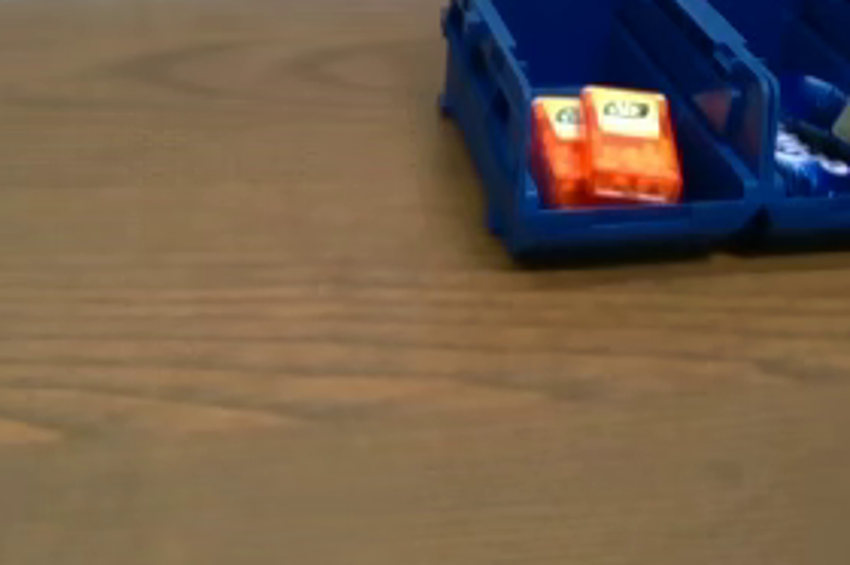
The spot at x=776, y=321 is 0.0 cm above the table.
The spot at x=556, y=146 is 4.0 cm above the table.
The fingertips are 16.7 cm off the table.
